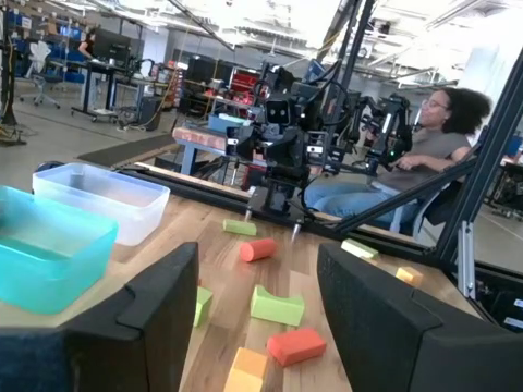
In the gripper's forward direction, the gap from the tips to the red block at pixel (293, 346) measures 20 centimetres.
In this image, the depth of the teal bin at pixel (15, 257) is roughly 33 centimetres.
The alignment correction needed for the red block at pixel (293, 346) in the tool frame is 5 centimetres to the right and 22 centimetres down.
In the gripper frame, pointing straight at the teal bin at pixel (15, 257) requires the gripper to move down.
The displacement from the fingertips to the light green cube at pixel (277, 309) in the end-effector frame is 4 centimetres to the right, 21 centimetres down and 26 centimetres forward.
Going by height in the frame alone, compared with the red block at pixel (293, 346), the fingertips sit higher.
